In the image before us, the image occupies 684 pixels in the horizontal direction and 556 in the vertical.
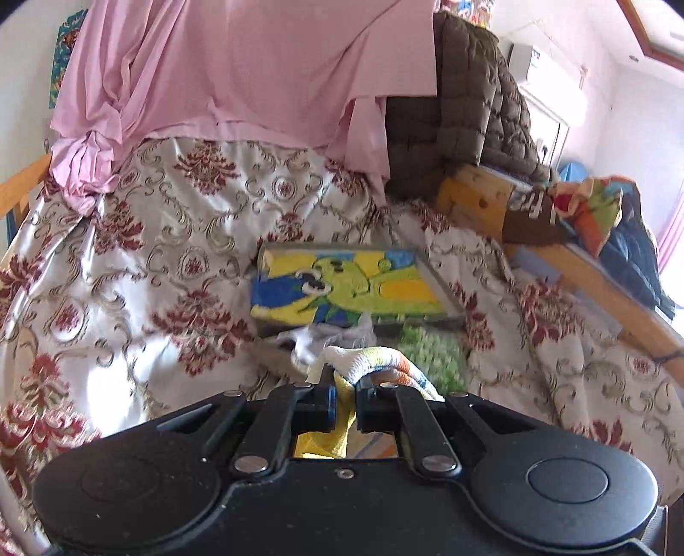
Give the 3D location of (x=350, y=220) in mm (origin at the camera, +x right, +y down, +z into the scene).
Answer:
(11, -183, 777)

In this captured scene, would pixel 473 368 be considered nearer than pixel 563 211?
Yes

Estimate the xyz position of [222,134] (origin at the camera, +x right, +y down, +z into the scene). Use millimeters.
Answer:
(-323, -419, 717)

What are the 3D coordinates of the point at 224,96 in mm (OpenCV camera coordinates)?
(-388, -633, 823)

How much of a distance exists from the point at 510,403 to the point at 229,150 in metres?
0.82

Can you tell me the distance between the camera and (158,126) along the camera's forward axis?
2.354 ft

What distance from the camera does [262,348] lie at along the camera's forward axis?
37.9 cm

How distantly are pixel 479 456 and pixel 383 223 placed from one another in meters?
0.84

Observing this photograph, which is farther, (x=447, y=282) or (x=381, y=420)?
(x=447, y=282)

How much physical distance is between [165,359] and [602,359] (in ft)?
2.25

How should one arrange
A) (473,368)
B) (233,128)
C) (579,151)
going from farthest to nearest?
(579,151) → (233,128) → (473,368)

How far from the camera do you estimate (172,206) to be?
0.57m

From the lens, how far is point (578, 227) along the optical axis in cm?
57.0

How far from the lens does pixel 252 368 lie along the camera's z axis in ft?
1.34

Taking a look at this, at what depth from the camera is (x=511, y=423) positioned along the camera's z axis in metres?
0.08

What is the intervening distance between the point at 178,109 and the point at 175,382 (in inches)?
33.98

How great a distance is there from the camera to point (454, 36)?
0.69 metres

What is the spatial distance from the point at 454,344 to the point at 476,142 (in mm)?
585

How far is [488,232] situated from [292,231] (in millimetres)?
498

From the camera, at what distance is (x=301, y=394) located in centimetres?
9.8

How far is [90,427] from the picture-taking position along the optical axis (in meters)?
0.21

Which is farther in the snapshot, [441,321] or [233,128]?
[233,128]

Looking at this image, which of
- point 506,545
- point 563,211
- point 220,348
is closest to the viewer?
point 506,545
